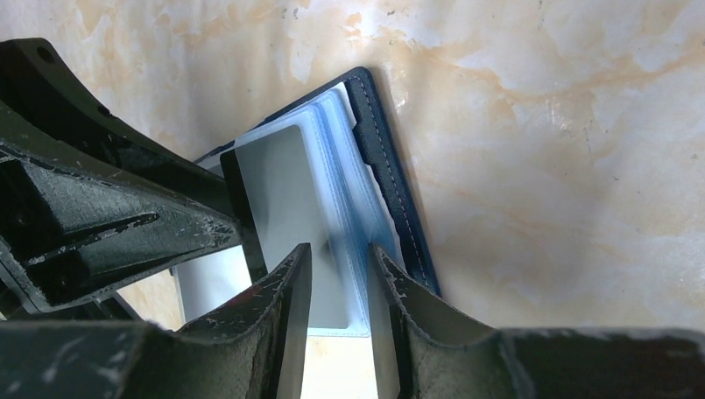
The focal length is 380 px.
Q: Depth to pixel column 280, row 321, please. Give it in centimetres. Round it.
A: Roughly 8 cm from the viewpoint.
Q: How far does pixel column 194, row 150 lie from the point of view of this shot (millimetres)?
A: Approximately 224 mm.
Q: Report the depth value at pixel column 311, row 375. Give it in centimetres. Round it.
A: 20 cm from the camera.
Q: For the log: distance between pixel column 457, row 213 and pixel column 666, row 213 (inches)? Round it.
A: Straight line: 2 in.
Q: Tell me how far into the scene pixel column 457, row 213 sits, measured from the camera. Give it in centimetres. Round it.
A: Its depth is about 13 cm.
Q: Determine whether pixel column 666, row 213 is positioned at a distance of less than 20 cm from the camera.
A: yes
